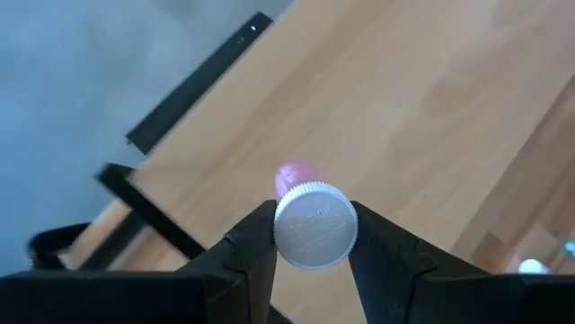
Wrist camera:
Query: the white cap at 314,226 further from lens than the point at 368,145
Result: Nope
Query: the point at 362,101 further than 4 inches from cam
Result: Yep
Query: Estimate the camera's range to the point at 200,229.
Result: It's 7.2 inches away.
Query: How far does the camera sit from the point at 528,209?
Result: 14.2 inches.
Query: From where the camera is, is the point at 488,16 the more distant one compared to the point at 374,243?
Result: Yep
